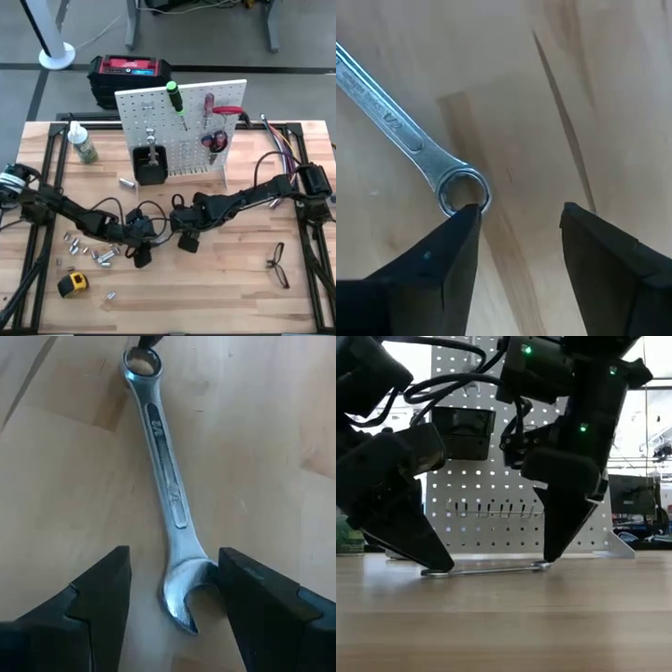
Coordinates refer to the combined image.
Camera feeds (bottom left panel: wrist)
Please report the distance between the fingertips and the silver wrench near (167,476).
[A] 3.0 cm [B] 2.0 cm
[A] 3.0 cm
